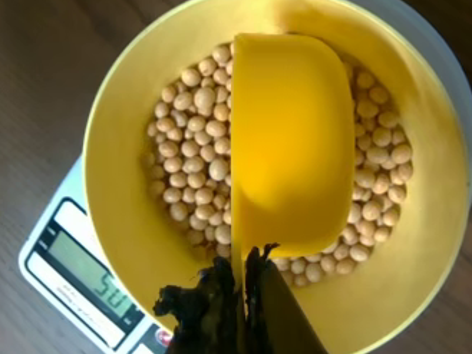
Q: Teleop here, how wide is the yellow scoop so I can set the jaws (inches)?
A: 1.3
Q: When you look at this photo, can you tell me which of the two, the yellow scoop or the bowl, is positioned farther away from the camera that took it?
A: bowl
Q: What's the end-to-end length of the yellow scoop (inches)?
A: 2.3
